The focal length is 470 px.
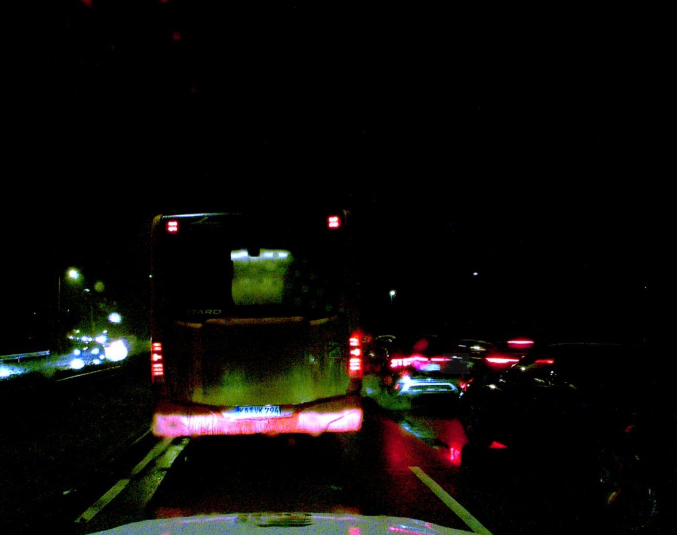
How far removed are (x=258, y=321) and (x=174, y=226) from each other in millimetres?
1532

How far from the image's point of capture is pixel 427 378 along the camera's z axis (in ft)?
33.2

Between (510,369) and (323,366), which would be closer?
(323,366)

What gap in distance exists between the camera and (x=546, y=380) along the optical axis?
5190 millimetres

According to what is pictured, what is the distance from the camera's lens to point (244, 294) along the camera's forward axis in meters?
5.41

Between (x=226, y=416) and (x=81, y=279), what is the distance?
6433 centimetres

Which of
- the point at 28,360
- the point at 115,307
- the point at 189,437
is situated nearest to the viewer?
the point at 189,437

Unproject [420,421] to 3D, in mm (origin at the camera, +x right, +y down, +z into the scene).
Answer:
(1447, 2696, 8332)

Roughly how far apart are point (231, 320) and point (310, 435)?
1606mm

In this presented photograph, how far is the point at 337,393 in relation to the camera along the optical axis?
5426mm

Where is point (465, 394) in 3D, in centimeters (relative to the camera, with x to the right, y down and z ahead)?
(185, 184, 705)

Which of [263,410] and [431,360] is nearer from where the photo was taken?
[263,410]

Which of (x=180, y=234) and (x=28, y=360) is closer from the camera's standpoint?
(x=180, y=234)

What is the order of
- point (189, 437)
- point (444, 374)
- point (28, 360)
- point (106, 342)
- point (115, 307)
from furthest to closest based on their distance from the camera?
point (115, 307), point (106, 342), point (28, 360), point (444, 374), point (189, 437)

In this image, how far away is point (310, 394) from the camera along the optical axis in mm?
5372

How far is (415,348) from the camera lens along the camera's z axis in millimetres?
10325

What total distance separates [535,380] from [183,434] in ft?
13.3

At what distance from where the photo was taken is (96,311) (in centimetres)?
6557

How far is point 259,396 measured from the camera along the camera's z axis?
5.26 m

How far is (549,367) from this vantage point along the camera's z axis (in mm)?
5281

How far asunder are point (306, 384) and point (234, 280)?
1473mm

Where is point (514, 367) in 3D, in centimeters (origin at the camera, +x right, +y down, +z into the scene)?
(218, 124, 614)

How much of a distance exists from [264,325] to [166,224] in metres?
1.64
